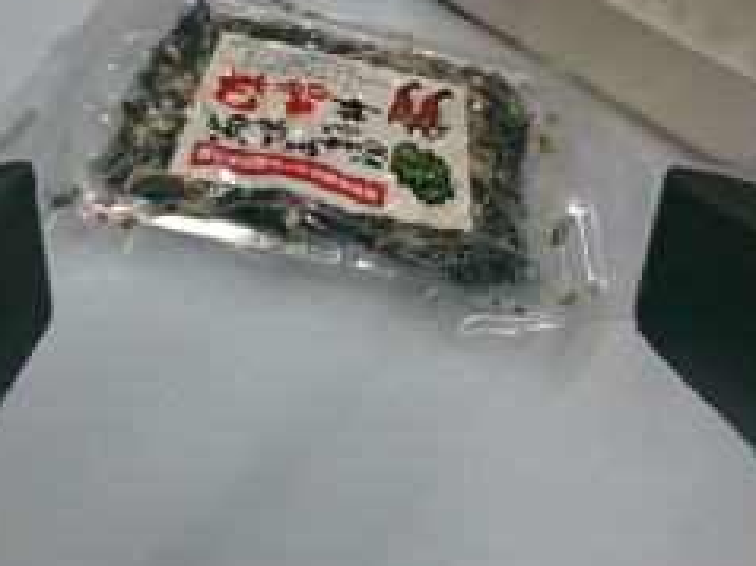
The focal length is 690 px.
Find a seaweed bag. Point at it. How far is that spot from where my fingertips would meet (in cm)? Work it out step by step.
Where the fingertips would meet: pixel (328, 199), depth ≈ 10.8 cm
Seaweed bag: pixel (246, 122), depth ≈ 28.7 cm
Ahead = object depth - fingertip depth = 28.7 - 10.8 = 17.9 cm
Right of the fingertips ≈ -2.6 cm
Down from the fingertips ≈ -4.0 cm
Total distance = √(ahead² + right² + down²) = √(17.9² + (-2.6)² + (-4.0)²) = 18.5 cm
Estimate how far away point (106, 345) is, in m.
0.23
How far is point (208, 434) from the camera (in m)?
0.21
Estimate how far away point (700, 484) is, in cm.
23.0
